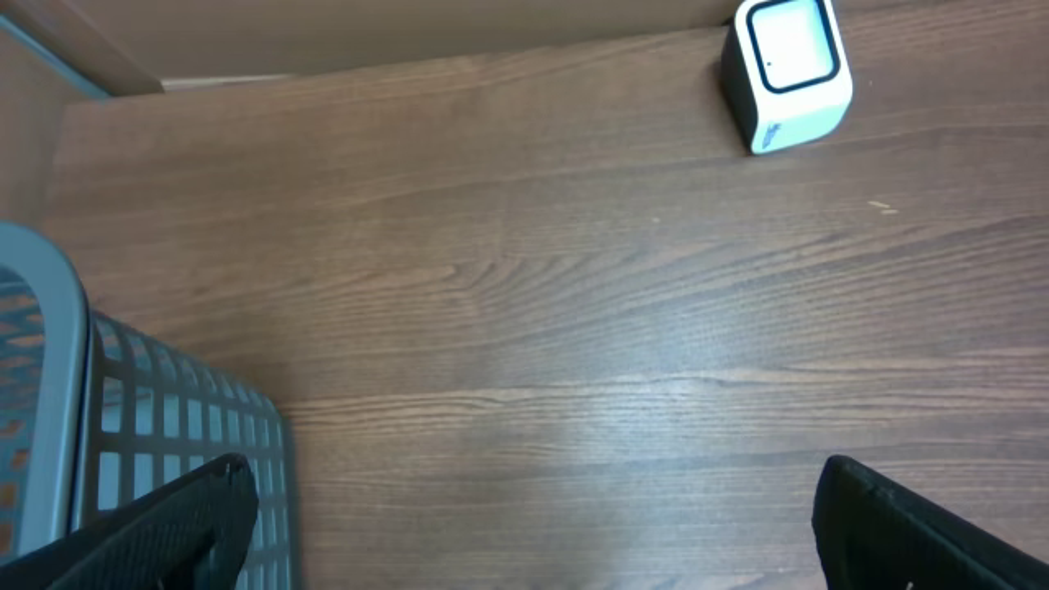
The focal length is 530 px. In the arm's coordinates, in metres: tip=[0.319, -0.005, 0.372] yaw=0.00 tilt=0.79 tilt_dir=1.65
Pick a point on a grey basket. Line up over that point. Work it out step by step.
Grey basket: at (122, 410)
Spot straight below the gripper: (559, 479)
Error right in the picture ≈ -0.220 m
Error up in the picture ≈ 0.031 m
Picture right, in the arm's axes = (cos(yaw), sin(yaw)) = (cos(0.00), sin(0.00)) = (1.000, 0.000)
Picture up, in the arm's axes = (-sin(yaw), cos(yaw)) = (0.000, 1.000)
Move = error right * picture right + error up * picture up = -0.220 * (1.000, 0.000) + 0.031 * (0.000, 1.000) = (-0.220, 0.031) m
Target = tip + move = (0.319, -0.005) + (-0.220, 0.031) = (0.099, 0.026) m
Length of the move = sqrt((-0.220)^2 + 0.031^2) = 0.222 m
Lined up already (within 0.02 m)? 0.222 >= 0.02, so no
